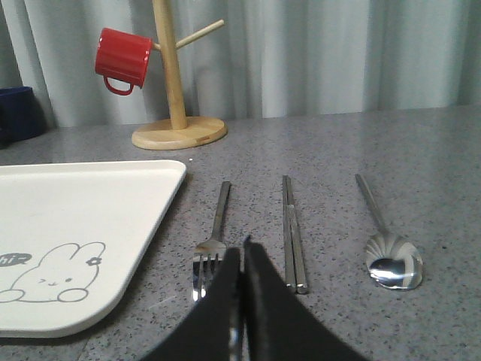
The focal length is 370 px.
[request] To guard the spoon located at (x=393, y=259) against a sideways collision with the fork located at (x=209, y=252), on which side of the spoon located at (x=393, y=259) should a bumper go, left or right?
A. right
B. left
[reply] B
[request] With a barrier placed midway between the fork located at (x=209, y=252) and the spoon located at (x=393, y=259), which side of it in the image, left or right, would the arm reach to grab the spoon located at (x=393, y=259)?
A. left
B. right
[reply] B
